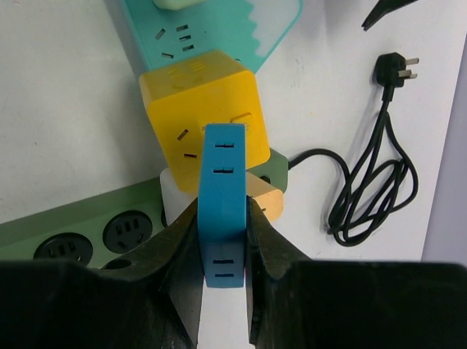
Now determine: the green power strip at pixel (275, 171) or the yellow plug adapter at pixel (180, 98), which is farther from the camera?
The green power strip.
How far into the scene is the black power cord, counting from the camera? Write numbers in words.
Forty-two centimetres.
